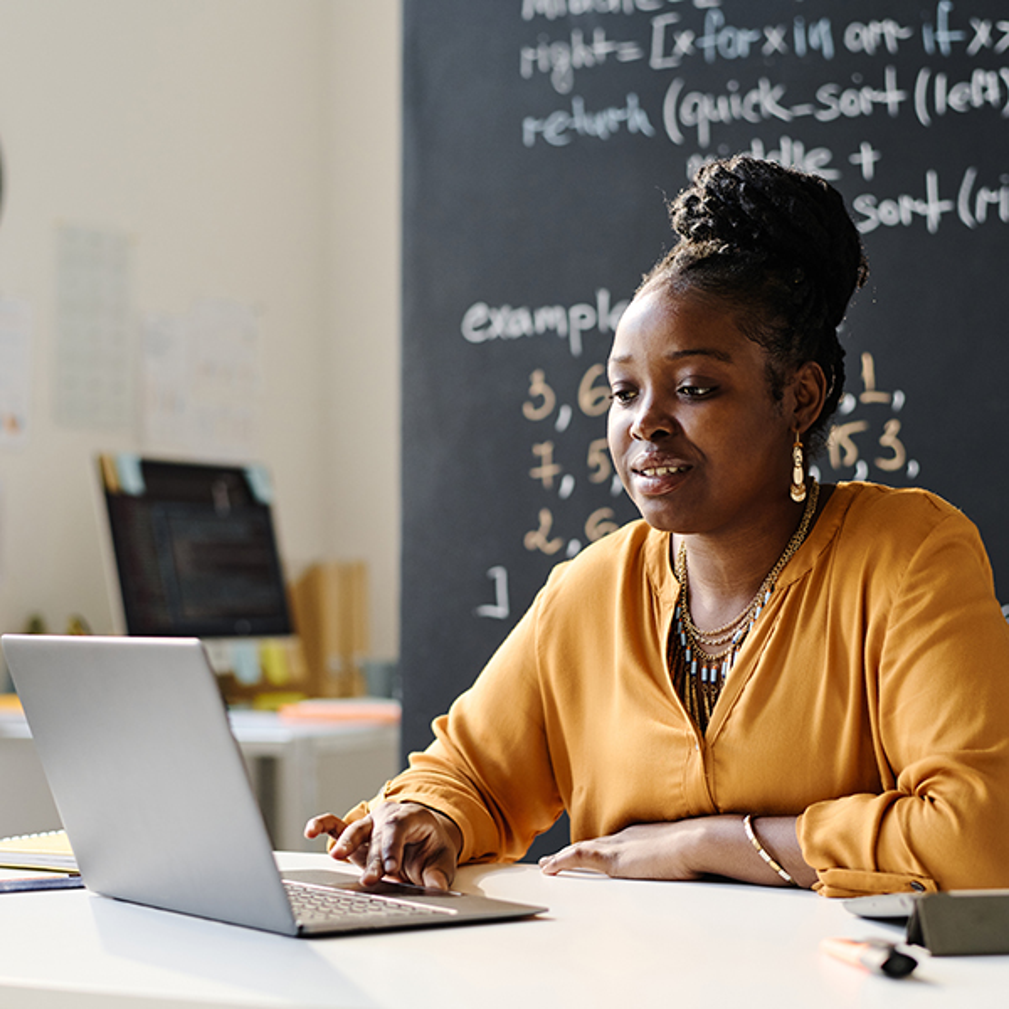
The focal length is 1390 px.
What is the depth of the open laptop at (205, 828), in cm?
101.0
